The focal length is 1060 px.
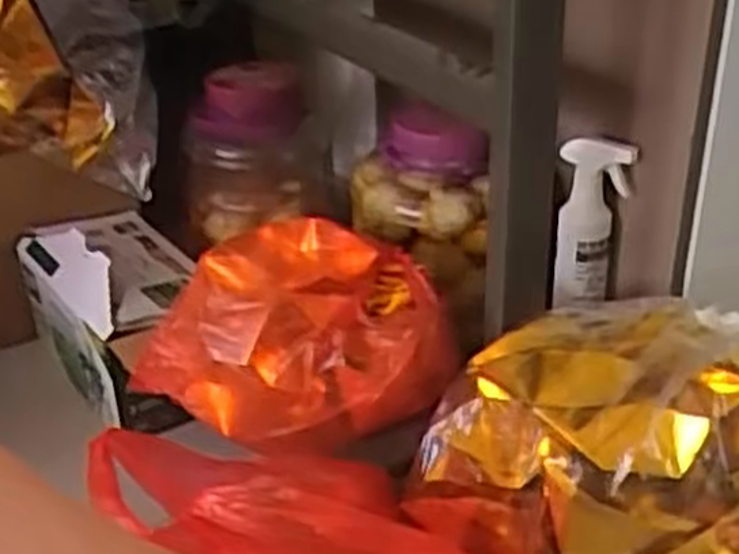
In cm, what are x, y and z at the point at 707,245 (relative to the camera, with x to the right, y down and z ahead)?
(39.6, -3.7, 124.3)

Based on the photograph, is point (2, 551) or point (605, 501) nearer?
point (2, 551)

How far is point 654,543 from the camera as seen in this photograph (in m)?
0.928

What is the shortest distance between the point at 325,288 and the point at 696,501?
405 millimetres

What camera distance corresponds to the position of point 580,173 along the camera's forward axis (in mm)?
1162

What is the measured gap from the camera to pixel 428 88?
3.476ft

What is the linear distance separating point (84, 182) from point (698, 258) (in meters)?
0.730

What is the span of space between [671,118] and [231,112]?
0.493m

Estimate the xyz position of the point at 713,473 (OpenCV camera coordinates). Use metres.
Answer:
(0.305, 0.174, 0.934)

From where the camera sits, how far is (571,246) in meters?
1.182

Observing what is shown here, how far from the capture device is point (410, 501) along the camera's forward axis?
3.355ft

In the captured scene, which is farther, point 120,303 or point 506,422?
point 120,303

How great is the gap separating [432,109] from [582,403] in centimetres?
35.2

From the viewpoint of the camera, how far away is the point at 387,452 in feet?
3.498

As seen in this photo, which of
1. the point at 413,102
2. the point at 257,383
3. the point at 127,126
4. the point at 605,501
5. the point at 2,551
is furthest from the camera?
the point at 127,126

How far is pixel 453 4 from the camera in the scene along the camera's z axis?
1.249 meters

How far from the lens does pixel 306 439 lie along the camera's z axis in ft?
3.447

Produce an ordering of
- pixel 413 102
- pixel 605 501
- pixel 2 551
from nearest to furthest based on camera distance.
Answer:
pixel 2 551
pixel 605 501
pixel 413 102

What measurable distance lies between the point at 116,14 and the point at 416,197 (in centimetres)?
41.6

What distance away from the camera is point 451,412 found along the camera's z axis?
98.6cm

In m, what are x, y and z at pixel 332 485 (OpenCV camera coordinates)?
(-0.034, 0.190, 0.963)

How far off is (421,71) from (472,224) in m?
0.183
